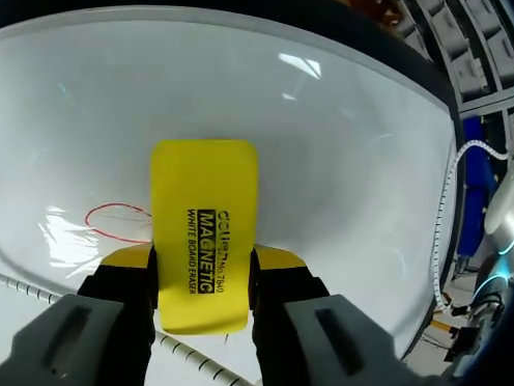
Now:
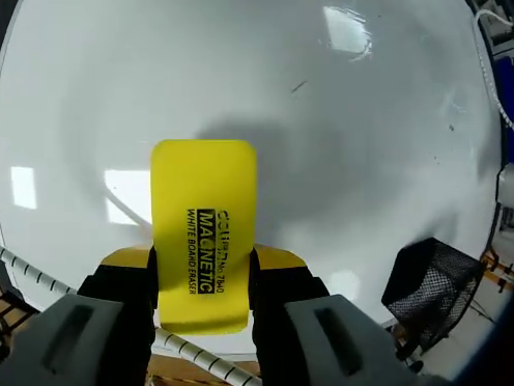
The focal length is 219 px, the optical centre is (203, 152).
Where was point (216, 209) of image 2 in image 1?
moved
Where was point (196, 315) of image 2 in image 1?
moved
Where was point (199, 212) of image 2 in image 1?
moved
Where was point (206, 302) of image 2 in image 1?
moved
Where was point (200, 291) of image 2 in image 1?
moved
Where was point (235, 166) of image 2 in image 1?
moved
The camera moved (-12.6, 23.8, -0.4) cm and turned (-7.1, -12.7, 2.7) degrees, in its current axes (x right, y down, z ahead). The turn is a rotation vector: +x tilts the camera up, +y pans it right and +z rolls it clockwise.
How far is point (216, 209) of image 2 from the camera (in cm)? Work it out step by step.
Same point in image 1: it moved, so can't triangulate
Depth ≈ 8.8 cm
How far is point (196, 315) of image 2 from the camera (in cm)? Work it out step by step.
Same point in image 1: it moved, so can't triangulate
Depth ≈ 8.3 cm
